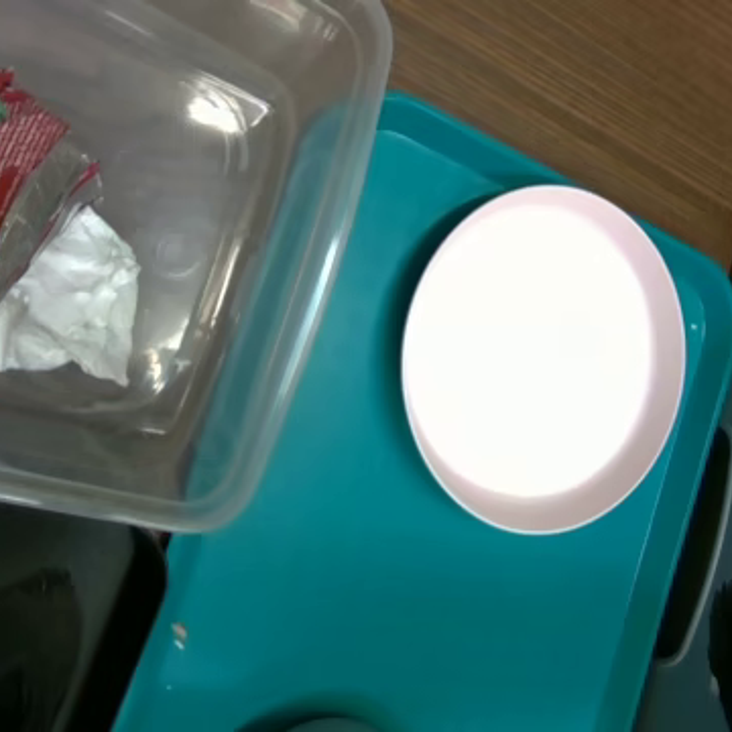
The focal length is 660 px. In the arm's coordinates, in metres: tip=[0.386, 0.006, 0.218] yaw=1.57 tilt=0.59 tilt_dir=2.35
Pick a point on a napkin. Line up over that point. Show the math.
Napkin: pixel (51, 306)
Where the gripper would land: (226, 452)
Gap right in the image ~ -0.052 m
Gap up in the image ~ 0.047 m
Image right, in the arm's axes = (cos(yaw), sin(yaw)) = (cos(1.57), sin(1.57)) = (0.001, 1.000)
Image up, in the arm's axes = (-sin(yaw), cos(yaw)) = (-1.000, 0.001)
Move = gap right * image right + gap up * image up = -0.052 * (0.001, 1.000) + 0.047 * (-1.000, 0.001) = (-0.047, -0.052) m
New position = tip + move = (0.386, 0.006) + (-0.047, -0.052) = (0.339, -0.046) m
Distance to move = sqrt((-0.047)**2 + (-0.052)**2) = 0.070 m
Lined up to begin with (within 0.02 m)? 0.070 >= 0.02, so no
